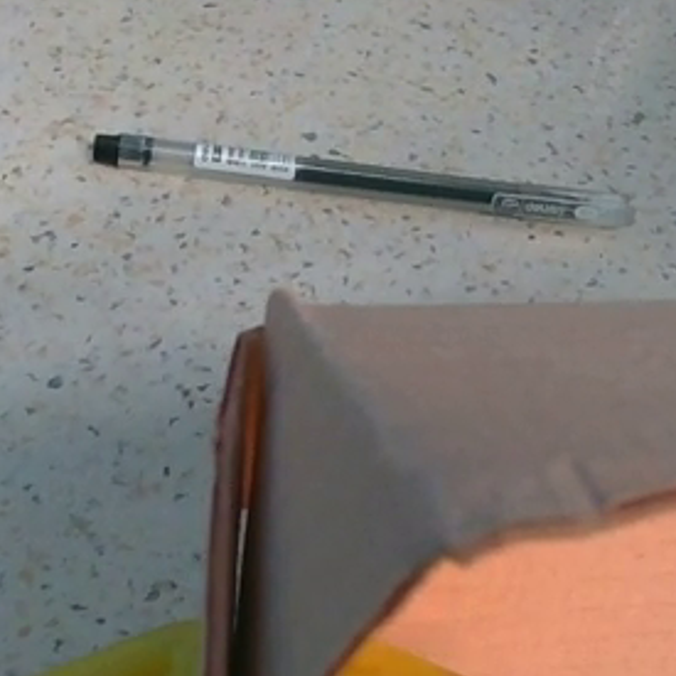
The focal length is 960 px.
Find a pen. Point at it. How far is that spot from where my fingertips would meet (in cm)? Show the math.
Where the fingertips would meet: at (239, 672), depth ~ 9.3 cm
Pen: at (512, 200), depth ~ 25.1 cm
Forward = object depth - fingertip depth = 25.1 - 9.3 = 15.8 cm
Right of the fingertips ~ 7.4 cm
Down from the fingertips ~ -6.6 cm
Total distance = sqrt(forward**2 + right**2 + down**2) = sqrt(15.8**2 + 7.4**2 + (-6.6)**2) = 18.7 cm
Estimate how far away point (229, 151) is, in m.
0.248
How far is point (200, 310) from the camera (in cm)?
22.2
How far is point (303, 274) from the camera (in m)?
0.234
